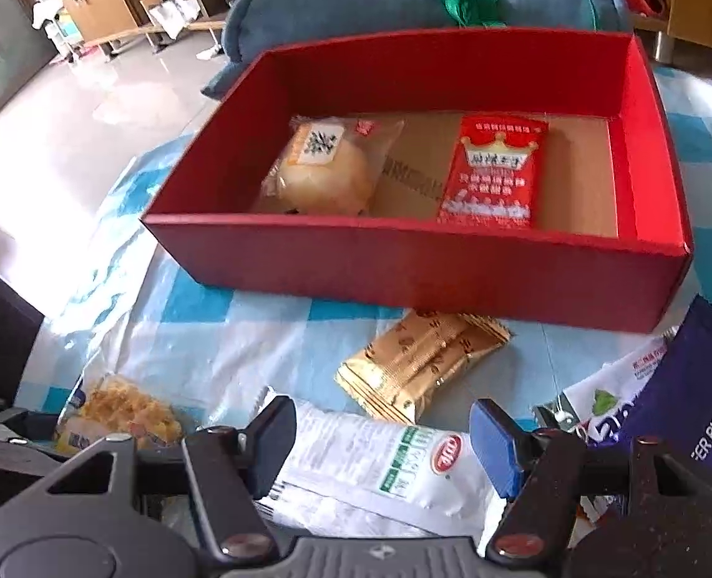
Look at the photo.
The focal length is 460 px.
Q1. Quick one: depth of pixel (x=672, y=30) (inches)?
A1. 22.2

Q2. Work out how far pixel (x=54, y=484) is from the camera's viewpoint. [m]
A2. 0.063

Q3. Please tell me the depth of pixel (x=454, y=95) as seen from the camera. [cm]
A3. 31.9

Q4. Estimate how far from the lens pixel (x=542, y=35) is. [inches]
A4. 10.1

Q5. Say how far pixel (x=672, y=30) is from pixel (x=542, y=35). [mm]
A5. 584

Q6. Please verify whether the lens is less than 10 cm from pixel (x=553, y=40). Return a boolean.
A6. False

